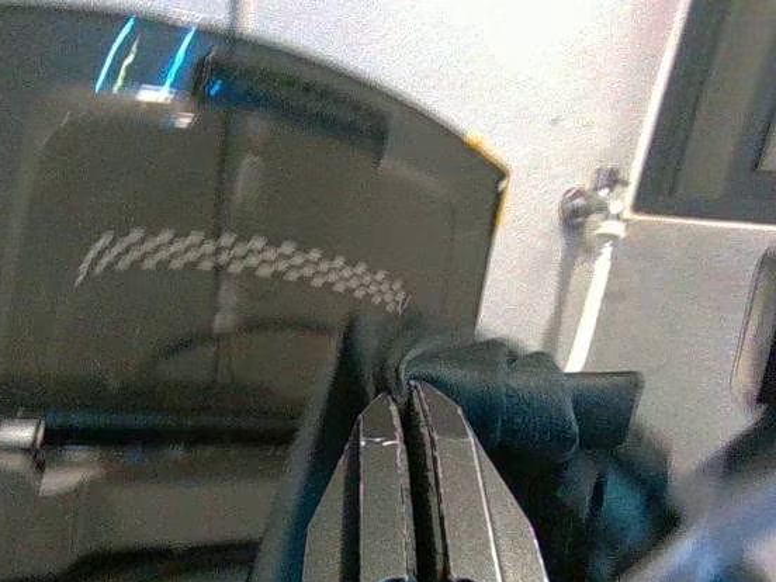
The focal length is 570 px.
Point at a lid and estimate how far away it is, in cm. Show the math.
Position in the image: (177, 200)
Endpoints: (207, 427), (233, 37)
Size in pixels = √((233 − 207)² + (427 − 37)²) = 391 px
Real size ≈ 28.0 cm
Depth = focal length × real size / size in pixels = 570 × 28.0 / 391 = 40.8 cm
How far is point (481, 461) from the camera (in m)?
0.082
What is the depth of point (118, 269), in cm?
39.6
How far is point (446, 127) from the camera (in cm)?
48.8
